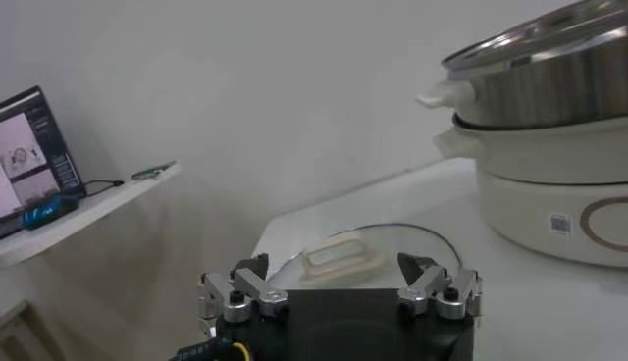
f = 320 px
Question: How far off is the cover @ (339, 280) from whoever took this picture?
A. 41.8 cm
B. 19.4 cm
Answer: A.

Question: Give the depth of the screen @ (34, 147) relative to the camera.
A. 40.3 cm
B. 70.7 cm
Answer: B.

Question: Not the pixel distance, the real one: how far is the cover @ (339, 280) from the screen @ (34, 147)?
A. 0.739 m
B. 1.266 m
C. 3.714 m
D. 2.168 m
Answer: A.

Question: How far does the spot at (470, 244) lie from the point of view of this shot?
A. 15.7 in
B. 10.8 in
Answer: A.

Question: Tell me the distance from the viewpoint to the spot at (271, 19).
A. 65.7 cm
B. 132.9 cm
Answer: A.

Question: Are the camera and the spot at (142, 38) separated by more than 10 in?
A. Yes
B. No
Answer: A.

